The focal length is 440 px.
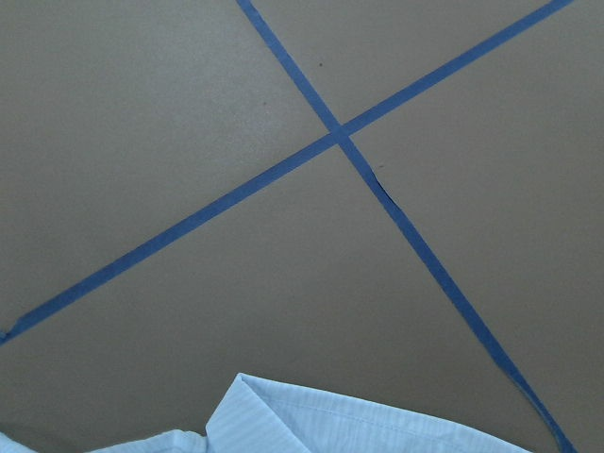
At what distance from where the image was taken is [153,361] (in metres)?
0.282

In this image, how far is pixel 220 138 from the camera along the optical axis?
0.323 meters

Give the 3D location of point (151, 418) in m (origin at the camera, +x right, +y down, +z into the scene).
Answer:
(-0.095, 0.121, 0.273)

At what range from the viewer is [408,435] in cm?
27.2

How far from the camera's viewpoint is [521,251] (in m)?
0.306

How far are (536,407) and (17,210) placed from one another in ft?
1.224

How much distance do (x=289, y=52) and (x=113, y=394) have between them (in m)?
0.276

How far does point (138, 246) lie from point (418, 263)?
194mm

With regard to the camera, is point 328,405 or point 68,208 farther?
point 68,208

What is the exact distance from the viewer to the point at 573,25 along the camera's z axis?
357 millimetres

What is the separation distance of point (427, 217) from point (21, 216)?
0.938 feet

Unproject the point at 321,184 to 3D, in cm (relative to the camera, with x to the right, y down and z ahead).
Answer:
(1.3, -2.9, 31.6)

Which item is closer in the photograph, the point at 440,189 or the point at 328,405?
the point at 328,405

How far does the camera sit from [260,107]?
331 millimetres

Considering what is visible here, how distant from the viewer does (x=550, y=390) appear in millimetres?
282

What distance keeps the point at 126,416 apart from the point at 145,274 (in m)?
0.090

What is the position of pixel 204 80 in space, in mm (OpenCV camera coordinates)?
(-76, -111, 335)

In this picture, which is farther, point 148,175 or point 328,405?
point 148,175

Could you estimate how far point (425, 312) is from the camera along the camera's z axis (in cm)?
29.4

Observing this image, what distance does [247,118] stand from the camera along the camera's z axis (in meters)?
0.328

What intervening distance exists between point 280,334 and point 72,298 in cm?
14.0
